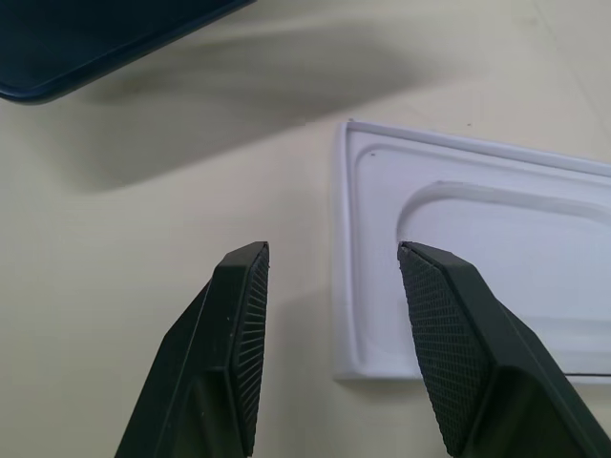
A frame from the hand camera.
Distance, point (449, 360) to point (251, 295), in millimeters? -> Roughly 39 mm
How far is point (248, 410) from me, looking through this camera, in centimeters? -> Roughly 6.6 cm
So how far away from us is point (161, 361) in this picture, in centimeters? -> Roughly 6.2 cm
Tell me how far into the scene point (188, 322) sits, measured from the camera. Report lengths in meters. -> Roughly 0.067 m
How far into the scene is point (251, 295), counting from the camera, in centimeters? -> Roughly 7.3 cm
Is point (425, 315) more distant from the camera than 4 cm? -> Yes
